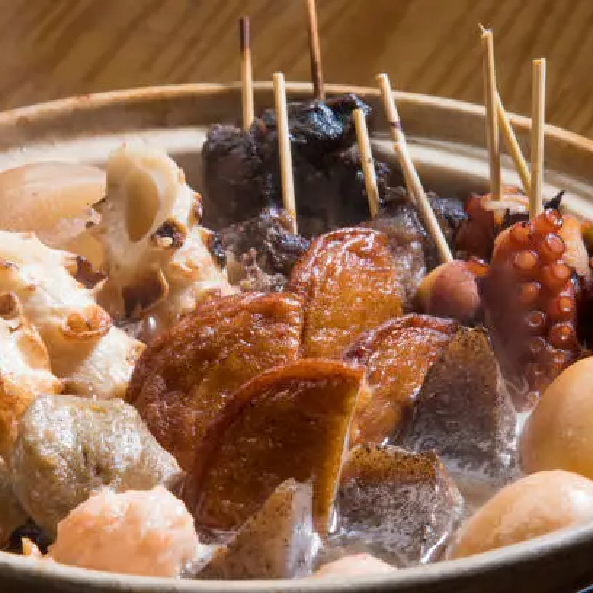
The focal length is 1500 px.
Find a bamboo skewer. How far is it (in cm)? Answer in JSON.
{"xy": [412, 170], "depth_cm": 51.5}
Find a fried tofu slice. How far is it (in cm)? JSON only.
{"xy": [276, 442], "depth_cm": 40.4}
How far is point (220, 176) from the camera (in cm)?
54.5
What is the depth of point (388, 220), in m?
0.506
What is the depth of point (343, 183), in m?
0.544
